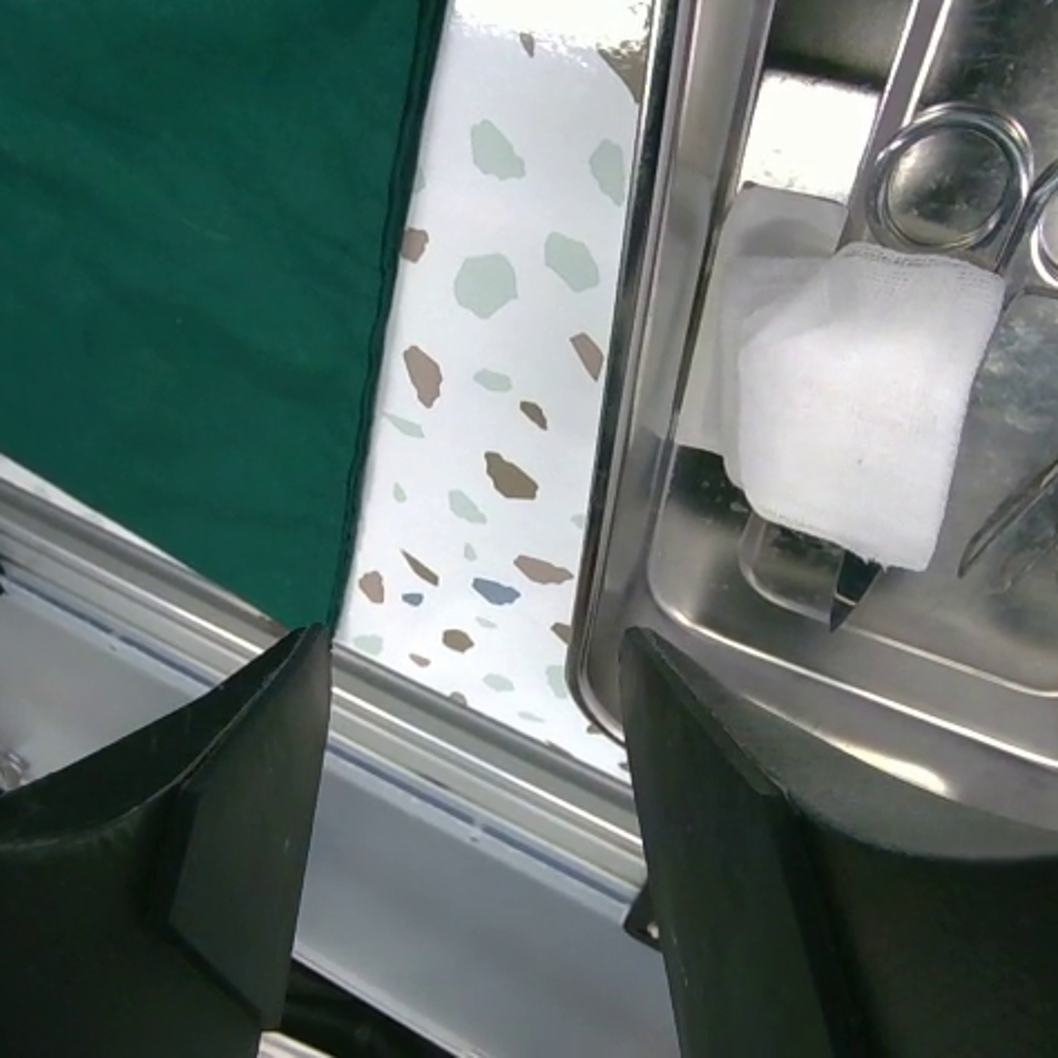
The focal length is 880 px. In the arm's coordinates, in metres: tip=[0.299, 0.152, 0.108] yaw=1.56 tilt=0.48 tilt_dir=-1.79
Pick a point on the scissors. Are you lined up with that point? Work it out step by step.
Scissors: at (1007, 244)
Where the gripper would land: (596, 455)
Offset right in the image: about 0.062 m
Offset up in the image: about 0.045 m
Image right, in the arm's axes = (cos(yaw), sin(yaw)) = (cos(1.56), sin(1.56)) = (0.011, 1.000)
Image up, in the arm's axes = (-sin(yaw), cos(yaw)) = (-1.000, 0.011)
Move = offset right * image right + offset up * image up = 0.062 * (0.011, 1.000) + 0.045 * (-1.000, 0.011) = (-0.044, 0.062) m
Target = tip + move = (0.299, 0.152) + (-0.044, 0.062) = (0.255, 0.214) m
Distance to move = sqrt((-0.044)^2 + 0.062^2) = 0.076 m
Lined up (within 0.02 m)? 0.076 >= 0.02, so no
